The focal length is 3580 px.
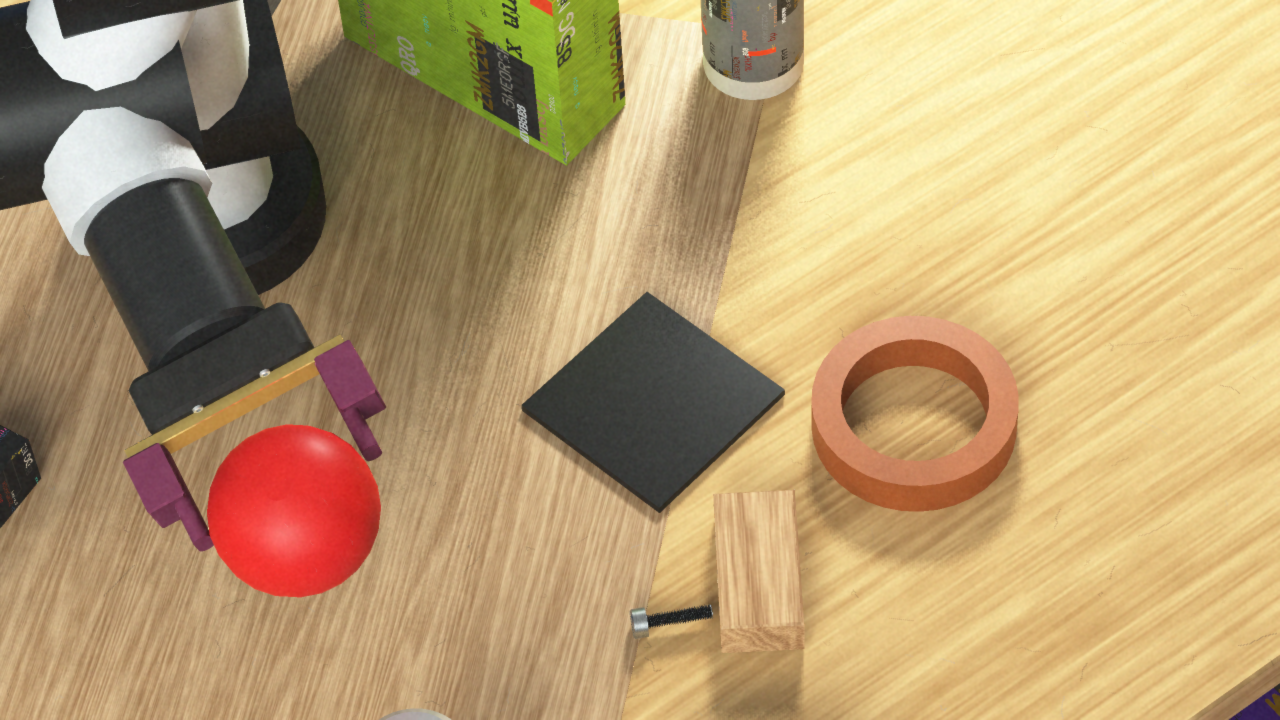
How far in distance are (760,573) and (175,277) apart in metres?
0.347

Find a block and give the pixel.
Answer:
(758, 571)

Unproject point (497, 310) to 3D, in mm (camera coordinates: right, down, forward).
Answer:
(-76, -26, 1907)

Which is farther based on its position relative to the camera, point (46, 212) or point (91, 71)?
point (46, 212)

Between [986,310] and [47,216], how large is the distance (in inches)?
20.24

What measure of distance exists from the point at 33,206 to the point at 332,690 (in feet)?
1.175

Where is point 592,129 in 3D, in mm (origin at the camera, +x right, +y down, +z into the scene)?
(-26, -127, 1965)

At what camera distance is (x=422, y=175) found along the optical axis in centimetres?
196.2

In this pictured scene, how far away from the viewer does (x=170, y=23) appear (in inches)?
63.84

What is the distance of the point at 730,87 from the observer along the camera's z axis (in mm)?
1980

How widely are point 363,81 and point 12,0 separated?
216 millimetres

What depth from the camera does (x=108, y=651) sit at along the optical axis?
70.63 inches

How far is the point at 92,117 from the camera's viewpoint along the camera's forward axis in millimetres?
1633

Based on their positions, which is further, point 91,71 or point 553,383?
point 553,383

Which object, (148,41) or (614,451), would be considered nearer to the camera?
(148,41)

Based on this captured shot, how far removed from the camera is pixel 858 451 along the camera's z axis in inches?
71.54

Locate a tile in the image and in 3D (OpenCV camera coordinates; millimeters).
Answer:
[653, 401], at (7, 22, 1862)

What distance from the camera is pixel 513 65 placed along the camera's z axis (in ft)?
6.303

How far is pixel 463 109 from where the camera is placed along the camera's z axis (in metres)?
1.988
